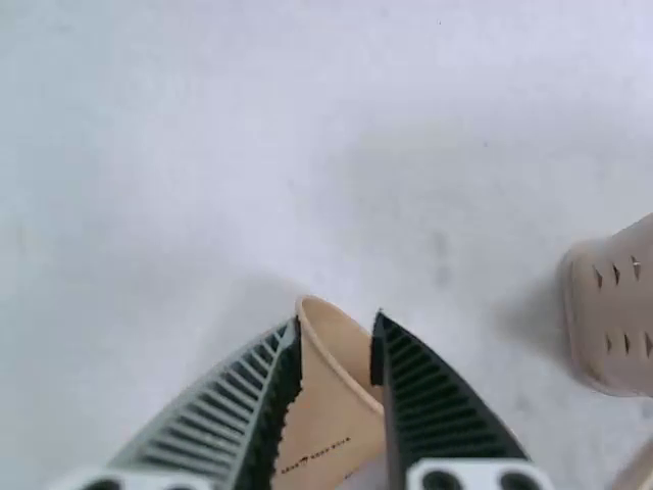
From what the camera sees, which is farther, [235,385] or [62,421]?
[62,421]

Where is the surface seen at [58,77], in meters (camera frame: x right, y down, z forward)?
(-0.163, -0.103, 0.280)

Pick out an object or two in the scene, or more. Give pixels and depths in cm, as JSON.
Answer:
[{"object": "basket", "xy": [612, 306], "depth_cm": 18.6}]

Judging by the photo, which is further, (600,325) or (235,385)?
(600,325)

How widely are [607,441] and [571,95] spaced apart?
17.0cm

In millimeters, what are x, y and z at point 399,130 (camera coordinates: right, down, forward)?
(39, -63, 248)

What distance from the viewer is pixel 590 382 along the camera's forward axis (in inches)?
8.51

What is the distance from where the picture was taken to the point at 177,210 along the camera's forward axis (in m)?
0.260

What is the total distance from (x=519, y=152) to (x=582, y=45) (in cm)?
6.5

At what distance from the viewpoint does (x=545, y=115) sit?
238mm

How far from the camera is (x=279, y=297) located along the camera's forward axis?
9.70 inches

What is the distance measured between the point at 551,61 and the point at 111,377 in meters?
0.289

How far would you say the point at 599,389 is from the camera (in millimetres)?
215

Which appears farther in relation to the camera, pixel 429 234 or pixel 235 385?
pixel 429 234

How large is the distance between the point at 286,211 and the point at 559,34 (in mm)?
171

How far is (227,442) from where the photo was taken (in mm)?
85

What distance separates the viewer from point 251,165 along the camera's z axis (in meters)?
0.257

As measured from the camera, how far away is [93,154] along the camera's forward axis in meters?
0.271
